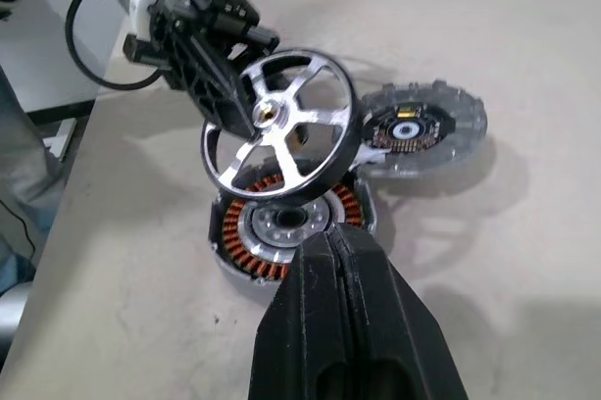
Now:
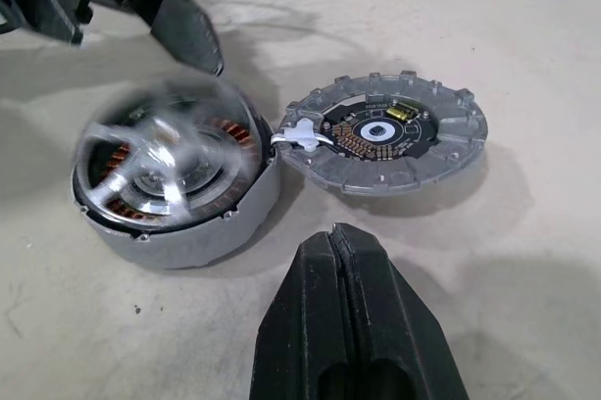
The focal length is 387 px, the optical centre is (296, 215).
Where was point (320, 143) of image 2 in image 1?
moved
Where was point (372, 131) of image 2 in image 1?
moved
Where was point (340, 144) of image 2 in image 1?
moved
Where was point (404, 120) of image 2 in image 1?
moved
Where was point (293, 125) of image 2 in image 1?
moved
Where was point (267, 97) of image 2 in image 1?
hidden
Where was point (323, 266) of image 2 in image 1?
on the gripper
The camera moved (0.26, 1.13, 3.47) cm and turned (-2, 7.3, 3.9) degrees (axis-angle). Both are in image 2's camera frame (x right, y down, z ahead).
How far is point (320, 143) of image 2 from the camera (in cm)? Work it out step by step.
Match in image 1: it moved, so can't triangulate
Estimated depth ~ 16.7 cm
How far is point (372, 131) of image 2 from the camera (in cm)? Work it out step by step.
Match in image 1: it moved, so can't triangulate
Estimated depth ~ 17.2 cm
